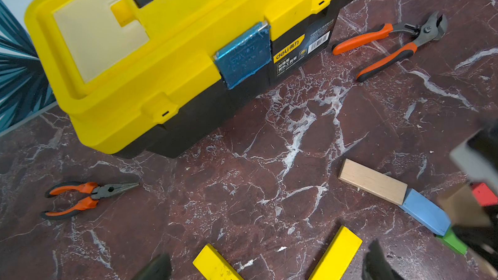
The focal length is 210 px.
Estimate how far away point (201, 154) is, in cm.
34.7
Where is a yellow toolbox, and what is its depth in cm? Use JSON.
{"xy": [163, 40], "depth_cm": 18.7}
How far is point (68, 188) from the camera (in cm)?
33.6
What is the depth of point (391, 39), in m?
0.37
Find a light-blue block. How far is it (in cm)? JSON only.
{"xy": [427, 213], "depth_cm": 28.4}
